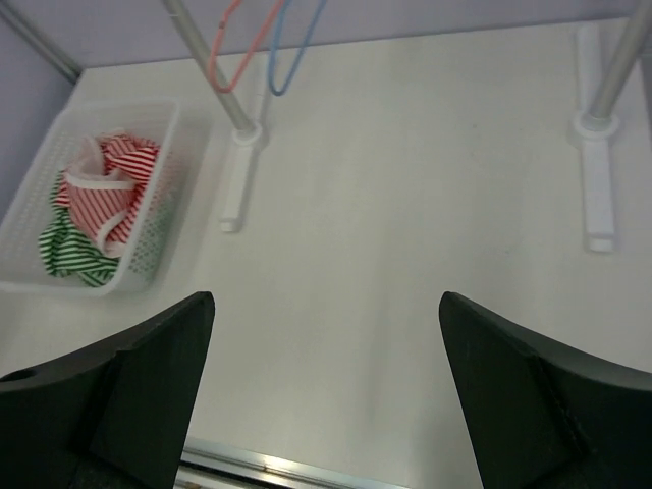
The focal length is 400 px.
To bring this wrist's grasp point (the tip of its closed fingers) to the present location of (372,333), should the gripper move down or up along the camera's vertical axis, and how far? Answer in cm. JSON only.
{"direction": "down", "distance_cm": 9.0}

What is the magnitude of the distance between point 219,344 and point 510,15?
27.21 inches

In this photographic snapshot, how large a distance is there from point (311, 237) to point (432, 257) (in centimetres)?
17.7

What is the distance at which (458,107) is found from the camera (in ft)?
2.04

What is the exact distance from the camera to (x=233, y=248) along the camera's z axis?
62.1 centimetres

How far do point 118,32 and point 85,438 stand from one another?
95.8 cm

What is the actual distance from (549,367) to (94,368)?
91mm

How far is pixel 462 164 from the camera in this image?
0.58 meters

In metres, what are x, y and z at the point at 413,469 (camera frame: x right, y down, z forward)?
(0.094, 0.249, 0.447)

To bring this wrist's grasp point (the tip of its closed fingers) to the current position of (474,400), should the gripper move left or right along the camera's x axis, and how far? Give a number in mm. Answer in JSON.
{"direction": "right", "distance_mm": 44}

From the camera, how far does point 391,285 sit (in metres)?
0.54

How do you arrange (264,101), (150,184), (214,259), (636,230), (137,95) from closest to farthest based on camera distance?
(636,230)
(150,184)
(214,259)
(264,101)
(137,95)

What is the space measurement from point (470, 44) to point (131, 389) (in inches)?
29.33

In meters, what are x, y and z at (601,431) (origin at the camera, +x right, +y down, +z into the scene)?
(0.043, 0.029, 0.062)

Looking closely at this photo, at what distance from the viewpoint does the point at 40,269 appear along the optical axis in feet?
2.15

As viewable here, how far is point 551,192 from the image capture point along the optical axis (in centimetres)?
53.2

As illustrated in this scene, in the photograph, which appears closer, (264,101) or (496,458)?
(496,458)

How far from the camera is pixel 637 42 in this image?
1.328 feet

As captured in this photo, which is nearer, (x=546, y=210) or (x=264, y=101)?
(x=546, y=210)

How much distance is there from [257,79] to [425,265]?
47.5 cm

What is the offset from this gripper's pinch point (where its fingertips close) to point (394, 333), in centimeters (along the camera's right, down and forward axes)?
(8.4, 8.9, 36.0)

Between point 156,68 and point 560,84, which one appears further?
point 156,68

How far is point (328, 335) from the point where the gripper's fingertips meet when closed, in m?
0.39

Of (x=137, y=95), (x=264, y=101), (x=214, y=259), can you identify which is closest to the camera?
(x=214, y=259)

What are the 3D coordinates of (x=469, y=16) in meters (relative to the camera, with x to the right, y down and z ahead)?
(0.232, -0.388, 0.660)

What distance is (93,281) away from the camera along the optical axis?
2.081 ft

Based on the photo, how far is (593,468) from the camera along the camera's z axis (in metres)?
0.07
